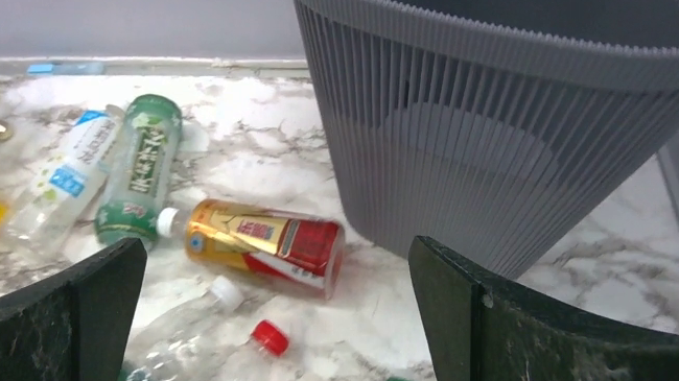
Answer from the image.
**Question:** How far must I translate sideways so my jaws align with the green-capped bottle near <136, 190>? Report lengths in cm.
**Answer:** 15.1 cm to the left

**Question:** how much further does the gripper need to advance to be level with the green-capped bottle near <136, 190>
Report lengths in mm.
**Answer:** 211 mm

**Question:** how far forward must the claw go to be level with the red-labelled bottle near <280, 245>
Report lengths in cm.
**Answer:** 13.3 cm

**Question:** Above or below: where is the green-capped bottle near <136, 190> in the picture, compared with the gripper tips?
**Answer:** above

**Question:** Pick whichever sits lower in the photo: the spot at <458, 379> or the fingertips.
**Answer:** the spot at <458, 379>

